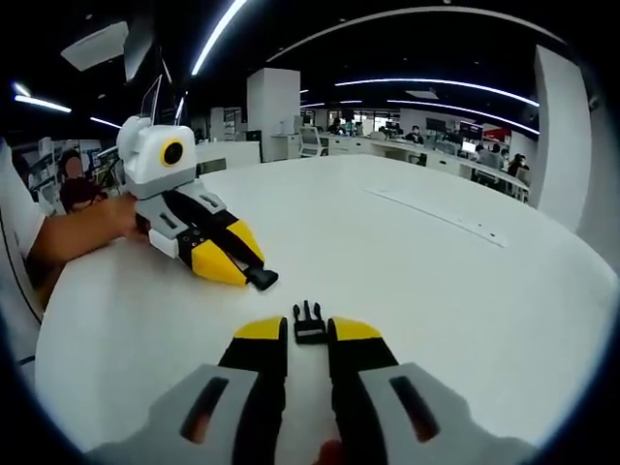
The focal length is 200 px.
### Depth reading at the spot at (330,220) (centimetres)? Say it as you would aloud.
Twenty-eight centimetres

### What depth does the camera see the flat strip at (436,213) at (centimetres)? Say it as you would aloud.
Thirty centimetres

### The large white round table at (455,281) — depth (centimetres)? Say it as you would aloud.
Sixteen centimetres

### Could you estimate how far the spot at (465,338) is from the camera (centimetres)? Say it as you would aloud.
Ten centimetres

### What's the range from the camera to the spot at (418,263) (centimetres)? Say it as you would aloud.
Nineteen centimetres

